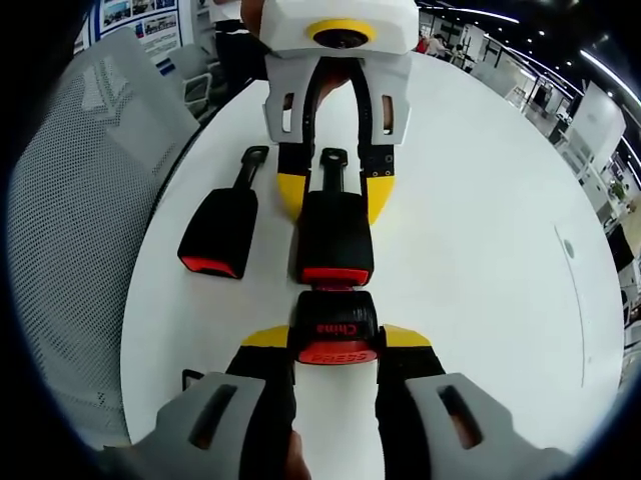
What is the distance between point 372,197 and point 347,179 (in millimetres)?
63

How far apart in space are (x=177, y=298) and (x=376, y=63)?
228 mm

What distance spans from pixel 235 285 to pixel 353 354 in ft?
0.329

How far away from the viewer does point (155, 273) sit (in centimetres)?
14.8

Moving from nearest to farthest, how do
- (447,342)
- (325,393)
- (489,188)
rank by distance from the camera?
(325,393) < (447,342) < (489,188)

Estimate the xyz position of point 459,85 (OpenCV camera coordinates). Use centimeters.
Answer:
(45.5, -53.8, 48.0)

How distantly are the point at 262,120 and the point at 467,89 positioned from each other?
0.704 metres

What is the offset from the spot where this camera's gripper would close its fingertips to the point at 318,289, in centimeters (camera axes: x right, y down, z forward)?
(-1.0, -2.9, 1.6)

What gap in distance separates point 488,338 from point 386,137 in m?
0.192

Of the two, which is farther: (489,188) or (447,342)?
(489,188)

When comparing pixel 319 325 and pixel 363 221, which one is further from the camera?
pixel 363 221

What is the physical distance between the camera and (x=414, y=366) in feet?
0.226

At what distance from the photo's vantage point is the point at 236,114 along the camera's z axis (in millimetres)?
284

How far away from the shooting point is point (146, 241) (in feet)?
0.537

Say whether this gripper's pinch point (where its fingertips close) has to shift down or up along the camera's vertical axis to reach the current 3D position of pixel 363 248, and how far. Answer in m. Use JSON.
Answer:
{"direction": "up", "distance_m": 0.056}

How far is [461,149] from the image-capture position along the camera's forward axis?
0.887ft

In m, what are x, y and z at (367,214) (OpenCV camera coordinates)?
(0.031, -0.020, 0.163)

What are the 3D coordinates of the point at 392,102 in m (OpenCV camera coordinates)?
(0.043, -0.092, 0.115)

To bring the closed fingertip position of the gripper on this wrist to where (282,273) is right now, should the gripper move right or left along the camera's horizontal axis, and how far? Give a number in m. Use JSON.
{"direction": "left", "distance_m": 0.039}

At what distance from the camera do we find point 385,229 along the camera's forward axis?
188mm

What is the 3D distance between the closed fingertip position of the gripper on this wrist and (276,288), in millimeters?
57

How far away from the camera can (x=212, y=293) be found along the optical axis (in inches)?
5.79

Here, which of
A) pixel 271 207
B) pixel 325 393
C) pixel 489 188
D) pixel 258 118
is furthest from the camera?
pixel 258 118

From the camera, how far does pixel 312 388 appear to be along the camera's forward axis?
0.389ft

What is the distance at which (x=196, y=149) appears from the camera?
23.8 cm

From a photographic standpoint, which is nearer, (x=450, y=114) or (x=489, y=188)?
(x=489, y=188)

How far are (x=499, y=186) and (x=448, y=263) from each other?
0.652ft
